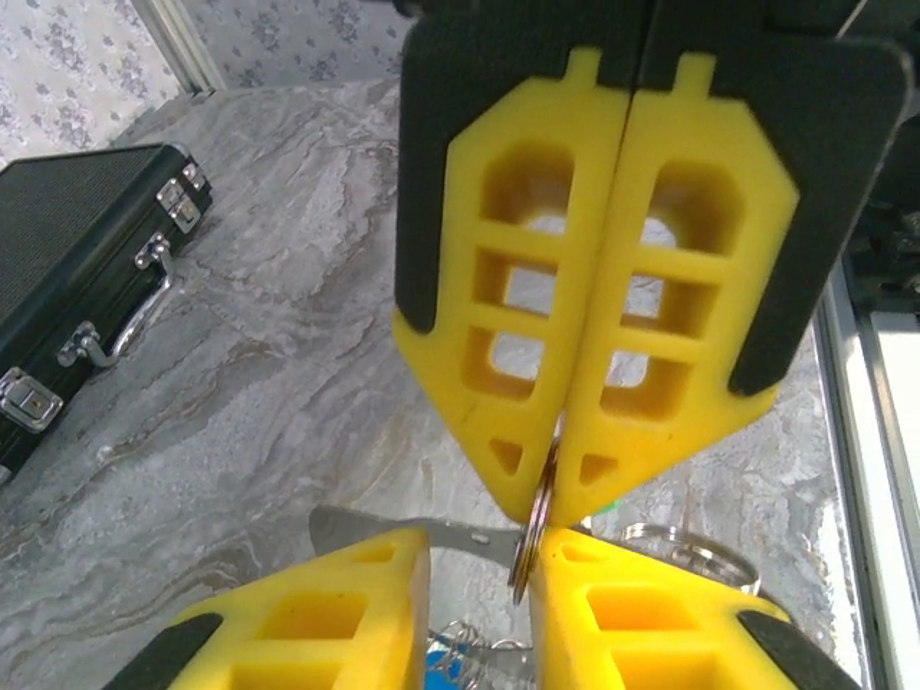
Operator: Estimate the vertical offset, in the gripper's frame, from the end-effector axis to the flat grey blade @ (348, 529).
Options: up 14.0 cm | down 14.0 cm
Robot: down 14.0 cm
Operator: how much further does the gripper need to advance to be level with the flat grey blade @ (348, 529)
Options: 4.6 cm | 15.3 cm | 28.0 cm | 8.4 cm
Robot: 15.3 cm
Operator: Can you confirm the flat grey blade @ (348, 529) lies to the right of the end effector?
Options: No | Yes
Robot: No
